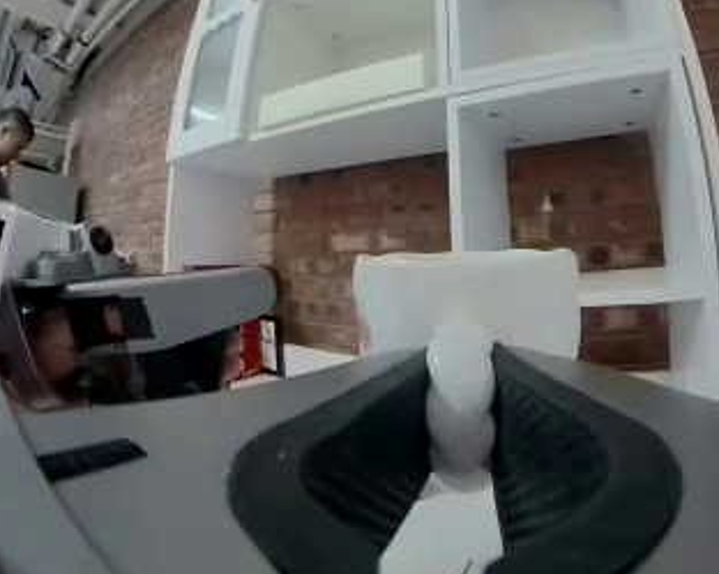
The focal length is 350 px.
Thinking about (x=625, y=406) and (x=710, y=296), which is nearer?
(x=625, y=406)

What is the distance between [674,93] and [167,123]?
1.846 m

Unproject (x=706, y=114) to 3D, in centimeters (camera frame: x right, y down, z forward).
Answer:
(34.4, -15.3, 20.5)

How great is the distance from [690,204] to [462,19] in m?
0.385

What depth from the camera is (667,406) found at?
0.190ft

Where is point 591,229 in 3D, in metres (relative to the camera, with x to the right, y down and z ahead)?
(0.425, -0.087, 0.549)

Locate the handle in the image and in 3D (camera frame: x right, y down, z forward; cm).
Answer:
(455, 390), at (2.9, 3.5, 11.4)

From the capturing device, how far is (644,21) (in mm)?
267

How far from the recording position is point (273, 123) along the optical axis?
1.853ft

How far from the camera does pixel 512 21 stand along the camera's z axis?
1.658 ft

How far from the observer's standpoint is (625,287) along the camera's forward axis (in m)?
0.313

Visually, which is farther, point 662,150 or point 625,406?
point 662,150

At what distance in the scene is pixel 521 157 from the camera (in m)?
0.607

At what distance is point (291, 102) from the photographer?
535 mm

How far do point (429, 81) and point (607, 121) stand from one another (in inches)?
10.78

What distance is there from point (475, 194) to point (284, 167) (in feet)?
1.782

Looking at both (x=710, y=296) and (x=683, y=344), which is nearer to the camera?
(x=710, y=296)

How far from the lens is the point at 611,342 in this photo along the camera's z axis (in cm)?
55.9
